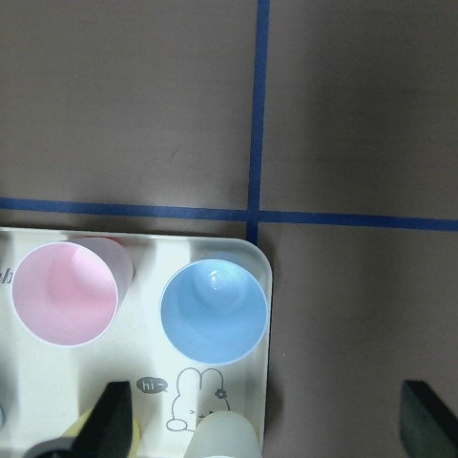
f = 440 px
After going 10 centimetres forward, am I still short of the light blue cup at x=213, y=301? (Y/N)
Y
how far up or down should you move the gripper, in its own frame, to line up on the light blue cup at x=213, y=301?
down by 2.5 centimetres
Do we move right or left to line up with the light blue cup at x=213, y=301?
left
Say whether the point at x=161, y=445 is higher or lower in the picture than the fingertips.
lower
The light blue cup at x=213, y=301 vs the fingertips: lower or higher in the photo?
higher
